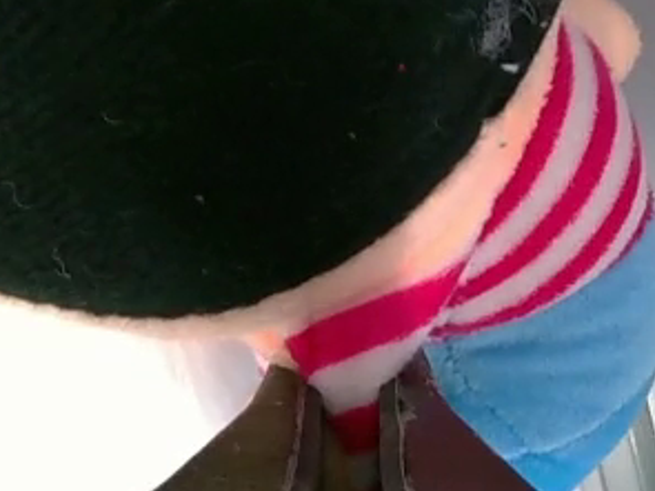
**How far is the surface at x=469, y=376 located from the surface at x=507, y=323? [cm] Round it.**
1

**what is the distance from camera to the surface at x=112, y=403 minus the distance to the surface at x=507, y=323
[cm] Round it.**
5

**Less than 7 cm from the camera: is that where the surface at x=429, y=187 is? (Y/N)**
N

